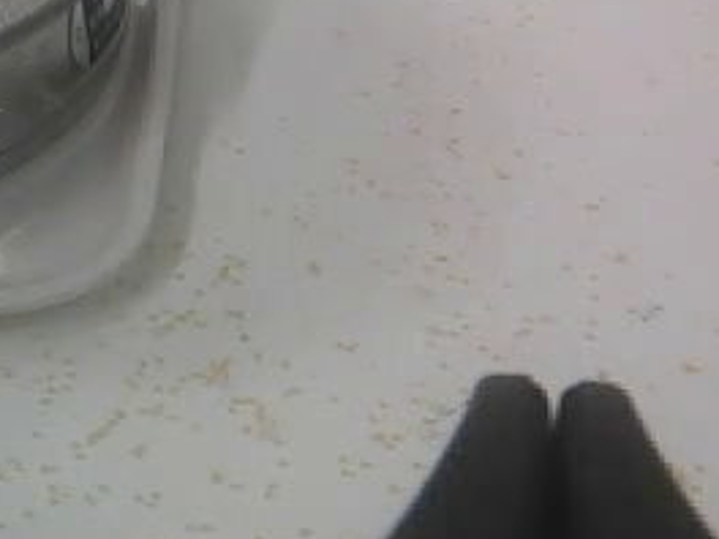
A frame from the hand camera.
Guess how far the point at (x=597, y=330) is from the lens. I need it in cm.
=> 34.8 centimetres.
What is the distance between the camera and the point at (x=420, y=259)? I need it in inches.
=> 14.6 inches.
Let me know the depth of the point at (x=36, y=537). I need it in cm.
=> 31.6 centimetres.
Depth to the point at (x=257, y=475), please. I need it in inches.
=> 12.7 inches.
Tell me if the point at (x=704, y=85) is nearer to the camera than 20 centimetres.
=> No.
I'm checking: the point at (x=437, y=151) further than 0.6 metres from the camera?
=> No.
